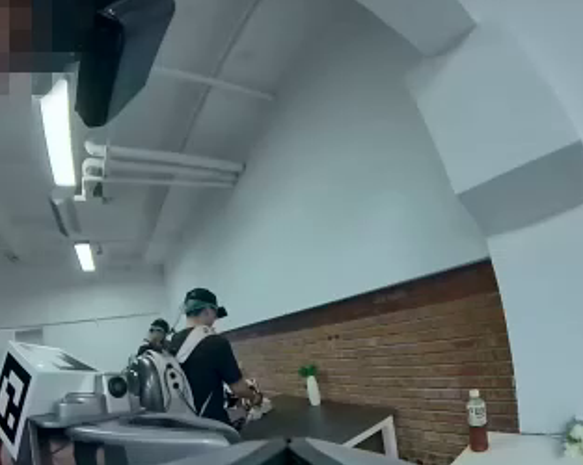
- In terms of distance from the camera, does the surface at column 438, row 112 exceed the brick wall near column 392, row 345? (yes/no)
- no
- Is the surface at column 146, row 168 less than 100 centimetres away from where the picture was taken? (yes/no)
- no
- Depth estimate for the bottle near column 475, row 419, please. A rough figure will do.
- 58 centimetres
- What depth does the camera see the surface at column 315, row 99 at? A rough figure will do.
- 152 centimetres
